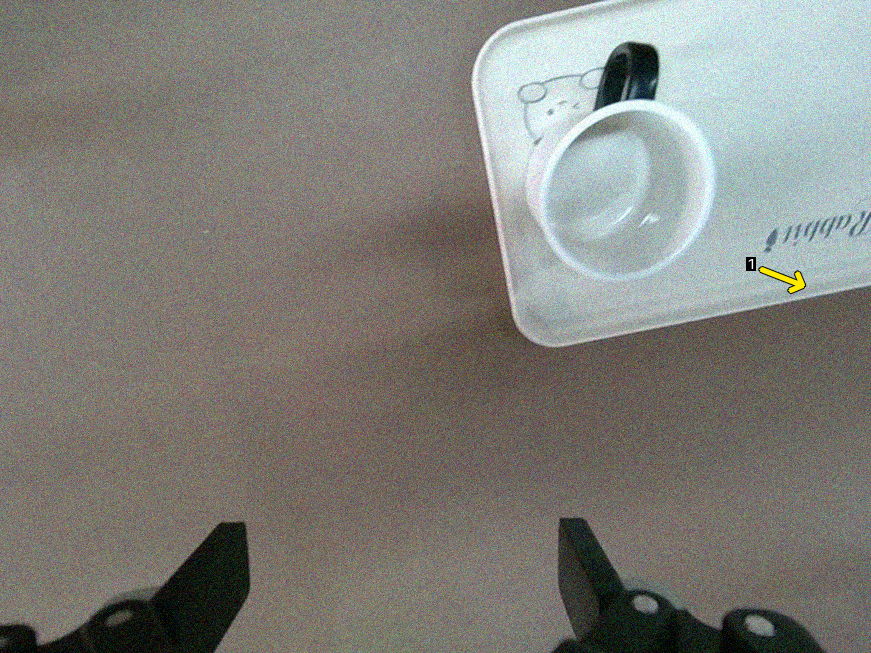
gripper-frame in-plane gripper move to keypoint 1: 11 inches to the right, 3 inches up.
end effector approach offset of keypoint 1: 9 inches.
